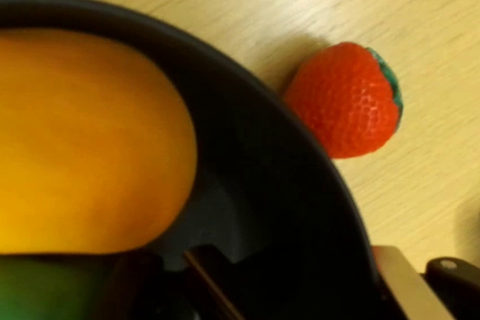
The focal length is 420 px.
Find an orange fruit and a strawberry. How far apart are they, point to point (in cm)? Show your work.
Orange fruit: at (48, 141), depth ≈ 9.8 cm
Strawberry: at (342, 95), depth ≈ 14.9 cm
Offset across the image ≈ 8.7 cm
Depth offset = 14.9 - 9.8 = 5.1 cm
Total distance = √(offset across the image² + depth offset²) = √(8.7² + 5.1²) = 10.1 cm
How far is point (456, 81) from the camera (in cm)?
20.7
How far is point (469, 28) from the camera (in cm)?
19.4
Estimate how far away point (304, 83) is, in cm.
15.8
